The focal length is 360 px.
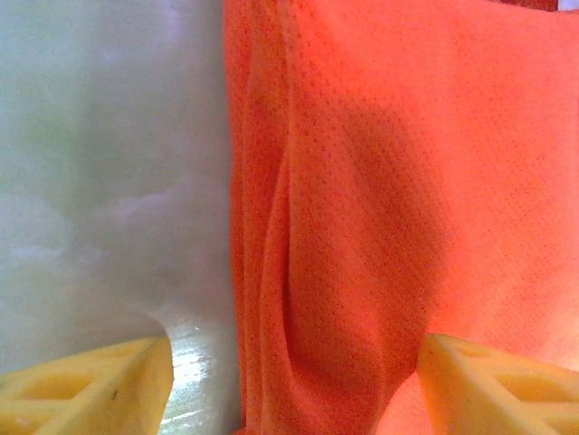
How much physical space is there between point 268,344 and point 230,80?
0.062 metres

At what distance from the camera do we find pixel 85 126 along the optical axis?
7.5cm

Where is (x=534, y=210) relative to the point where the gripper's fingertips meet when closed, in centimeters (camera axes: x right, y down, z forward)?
(7.2, -3.2, 0.9)

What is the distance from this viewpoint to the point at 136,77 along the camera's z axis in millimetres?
78

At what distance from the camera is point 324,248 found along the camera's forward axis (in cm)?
7.8

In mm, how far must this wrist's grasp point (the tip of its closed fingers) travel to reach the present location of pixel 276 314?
17

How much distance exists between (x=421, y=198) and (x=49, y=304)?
87mm

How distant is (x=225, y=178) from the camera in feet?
0.299

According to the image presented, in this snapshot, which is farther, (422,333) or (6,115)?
(422,333)

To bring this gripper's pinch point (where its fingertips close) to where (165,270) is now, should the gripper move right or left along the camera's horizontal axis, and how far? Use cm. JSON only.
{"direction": "left", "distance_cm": 3.2}

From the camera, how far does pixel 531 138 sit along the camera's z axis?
101mm

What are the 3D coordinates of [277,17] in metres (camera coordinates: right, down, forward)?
(-0.002, -0.040, 0.071)

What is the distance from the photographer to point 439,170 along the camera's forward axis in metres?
0.083

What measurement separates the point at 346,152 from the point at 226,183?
0.107 ft

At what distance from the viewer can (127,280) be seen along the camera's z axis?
3.33 inches

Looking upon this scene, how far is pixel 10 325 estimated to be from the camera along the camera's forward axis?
0.248 ft

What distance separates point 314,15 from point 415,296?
0.224 ft

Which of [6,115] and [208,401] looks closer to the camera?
[6,115]

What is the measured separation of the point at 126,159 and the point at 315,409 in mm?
73

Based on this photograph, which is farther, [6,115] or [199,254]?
[199,254]

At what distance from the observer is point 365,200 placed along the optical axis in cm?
8.0

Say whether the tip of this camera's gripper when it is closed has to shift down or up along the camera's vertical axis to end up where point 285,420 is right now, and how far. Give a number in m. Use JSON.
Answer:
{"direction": "down", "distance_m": 0.017}

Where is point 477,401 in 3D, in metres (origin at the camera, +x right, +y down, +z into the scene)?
(0.035, 0.034, 0.065)

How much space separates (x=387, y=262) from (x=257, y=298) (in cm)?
3.3

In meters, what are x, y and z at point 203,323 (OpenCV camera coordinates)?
(-0.023, 0.029, 0.095)
